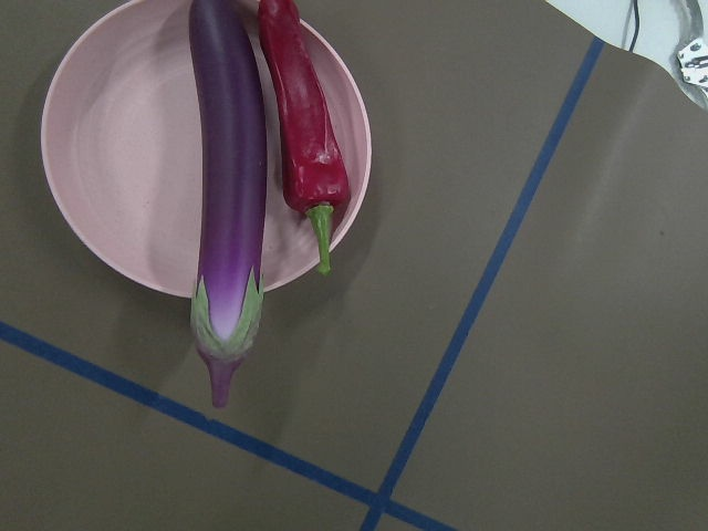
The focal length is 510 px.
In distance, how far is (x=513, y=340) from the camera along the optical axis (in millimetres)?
386

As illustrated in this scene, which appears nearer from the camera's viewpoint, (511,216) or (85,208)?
(85,208)

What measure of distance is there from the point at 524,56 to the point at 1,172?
1.235 feet

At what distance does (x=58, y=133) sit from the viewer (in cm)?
30.8

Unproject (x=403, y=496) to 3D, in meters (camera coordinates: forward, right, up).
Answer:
(0.365, 0.035, -0.162)

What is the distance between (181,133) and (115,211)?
6.7cm

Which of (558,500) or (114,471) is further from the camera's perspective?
(558,500)

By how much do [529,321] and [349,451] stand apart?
0.17 m

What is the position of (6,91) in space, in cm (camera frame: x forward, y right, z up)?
(32.6, -22.2, 11.3)

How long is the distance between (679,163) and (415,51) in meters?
0.24

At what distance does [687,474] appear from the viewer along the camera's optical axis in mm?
411

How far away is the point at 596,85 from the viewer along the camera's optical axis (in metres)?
0.41

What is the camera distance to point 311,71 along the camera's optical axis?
322 mm

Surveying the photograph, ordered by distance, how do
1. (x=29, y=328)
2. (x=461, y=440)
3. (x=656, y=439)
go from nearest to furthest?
(x=29, y=328)
(x=461, y=440)
(x=656, y=439)

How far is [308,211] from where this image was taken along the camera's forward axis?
0.33 m

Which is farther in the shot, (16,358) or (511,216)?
(511,216)

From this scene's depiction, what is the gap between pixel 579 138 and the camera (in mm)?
403

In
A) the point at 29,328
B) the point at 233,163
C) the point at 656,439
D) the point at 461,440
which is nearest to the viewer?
the point at 233,163

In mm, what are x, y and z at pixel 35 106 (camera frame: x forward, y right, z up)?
(329, -204, 104)

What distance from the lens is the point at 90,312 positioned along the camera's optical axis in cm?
33.0

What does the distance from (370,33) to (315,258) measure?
0.17m

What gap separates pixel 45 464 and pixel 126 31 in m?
0.28

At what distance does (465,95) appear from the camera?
0.39 m
